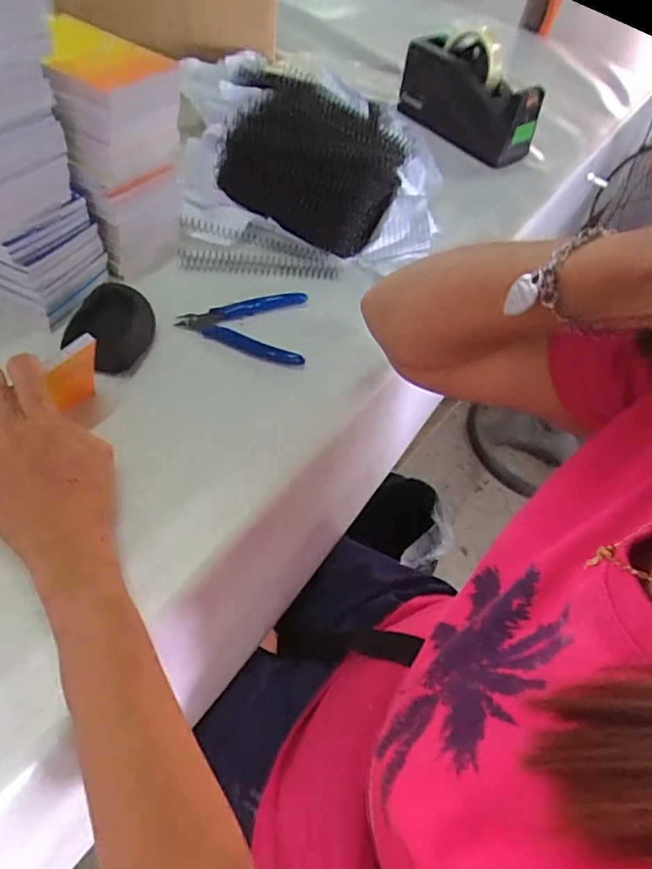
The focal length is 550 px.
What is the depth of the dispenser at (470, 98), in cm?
74.1
